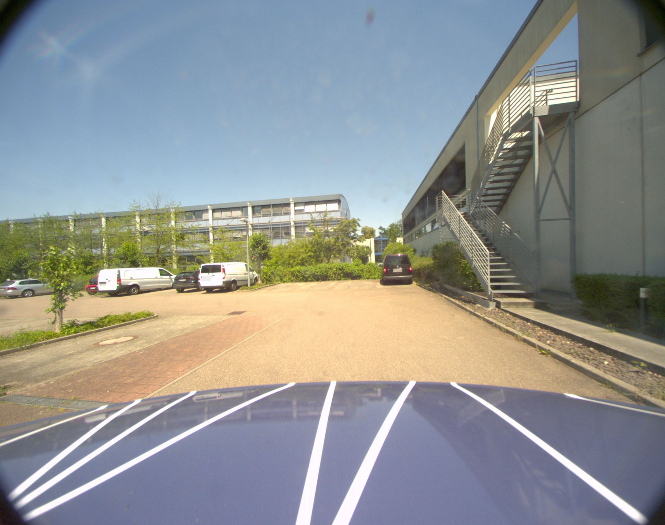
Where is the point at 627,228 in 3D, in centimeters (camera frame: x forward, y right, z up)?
(495, 623, 78)

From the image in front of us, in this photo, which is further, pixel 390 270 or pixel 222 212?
pixel 222 212

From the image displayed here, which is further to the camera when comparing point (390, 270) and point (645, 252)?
point (390, 270)

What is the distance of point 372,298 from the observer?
1048cm

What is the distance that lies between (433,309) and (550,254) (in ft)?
12.4

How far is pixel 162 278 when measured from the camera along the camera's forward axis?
59.7 feet

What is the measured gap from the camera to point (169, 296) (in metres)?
15.2

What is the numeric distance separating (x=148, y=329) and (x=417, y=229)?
26.7 meters

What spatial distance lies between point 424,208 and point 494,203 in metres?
15.6

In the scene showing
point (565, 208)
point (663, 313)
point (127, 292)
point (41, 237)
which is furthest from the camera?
point (41, 237)

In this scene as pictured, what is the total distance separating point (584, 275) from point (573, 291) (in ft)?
6.33

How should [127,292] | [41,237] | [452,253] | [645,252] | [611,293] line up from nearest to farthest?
[611,293]
[645,252]
[452,253]
[127,292]
[41,237]

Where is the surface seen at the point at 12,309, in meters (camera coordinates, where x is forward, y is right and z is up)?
(12.98, -17.88, -2.47)

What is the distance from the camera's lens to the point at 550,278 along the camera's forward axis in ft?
23.3

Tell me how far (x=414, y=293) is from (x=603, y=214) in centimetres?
674

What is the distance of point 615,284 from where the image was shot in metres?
4.55

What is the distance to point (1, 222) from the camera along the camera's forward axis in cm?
3197

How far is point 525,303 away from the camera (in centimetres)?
683

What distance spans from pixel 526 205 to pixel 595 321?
5.21m

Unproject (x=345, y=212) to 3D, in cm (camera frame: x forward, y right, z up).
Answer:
(3534, 184, 797)

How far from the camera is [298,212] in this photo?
121 feet

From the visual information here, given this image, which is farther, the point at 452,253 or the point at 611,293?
the point at 452,253

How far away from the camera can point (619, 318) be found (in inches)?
158
